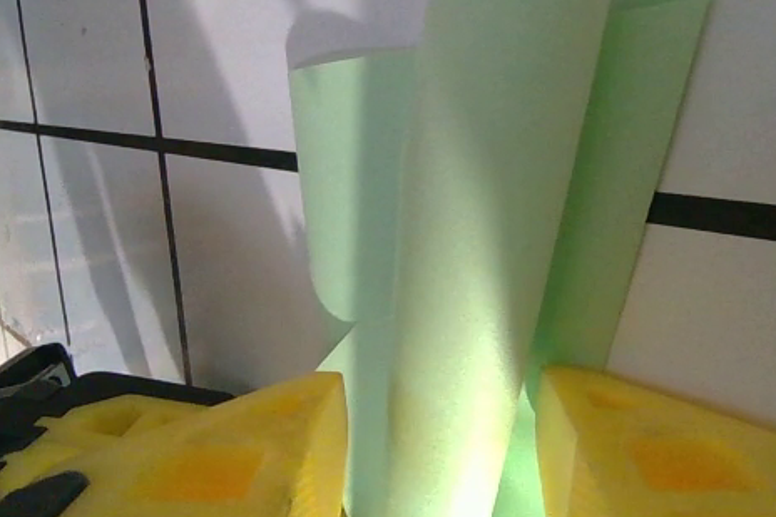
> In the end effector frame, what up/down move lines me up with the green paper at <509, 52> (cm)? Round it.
5 cm up
